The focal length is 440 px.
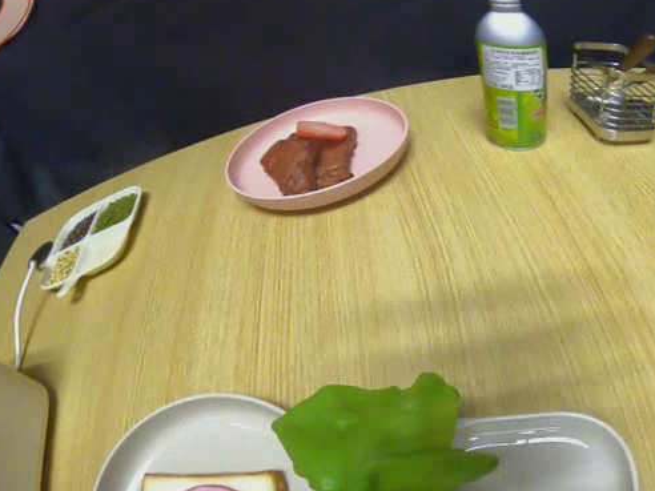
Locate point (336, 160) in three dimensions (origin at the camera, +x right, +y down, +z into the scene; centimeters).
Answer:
(0.8, -10.2, 44.7)

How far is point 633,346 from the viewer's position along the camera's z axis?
22.9cm

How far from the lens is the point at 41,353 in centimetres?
41.3

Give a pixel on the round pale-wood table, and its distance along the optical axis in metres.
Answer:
(561, 272), 0.290 metres

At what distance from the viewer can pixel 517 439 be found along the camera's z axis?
0.687 ft

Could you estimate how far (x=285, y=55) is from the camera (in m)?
0.612

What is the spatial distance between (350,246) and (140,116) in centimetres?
57.9

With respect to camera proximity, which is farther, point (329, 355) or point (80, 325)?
point (80, 325)

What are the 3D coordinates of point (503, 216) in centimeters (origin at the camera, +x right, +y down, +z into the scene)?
(14.6, -3.3, 34.8)

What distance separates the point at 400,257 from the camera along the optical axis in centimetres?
35.0

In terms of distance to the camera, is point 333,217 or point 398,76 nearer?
point 333,217

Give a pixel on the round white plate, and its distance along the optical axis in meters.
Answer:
[187,445], 0.266 meters

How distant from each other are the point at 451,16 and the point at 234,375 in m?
0.589

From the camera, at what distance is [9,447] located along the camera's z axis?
26.5cm

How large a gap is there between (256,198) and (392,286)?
177mm

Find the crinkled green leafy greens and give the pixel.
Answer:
(382,438)

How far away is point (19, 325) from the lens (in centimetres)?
44.3

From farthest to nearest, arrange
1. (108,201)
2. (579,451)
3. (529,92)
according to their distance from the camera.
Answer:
1. (108,201)
2. (529,92)
3. (579,451)

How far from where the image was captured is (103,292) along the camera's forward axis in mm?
451

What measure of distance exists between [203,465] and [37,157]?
90.3 cm
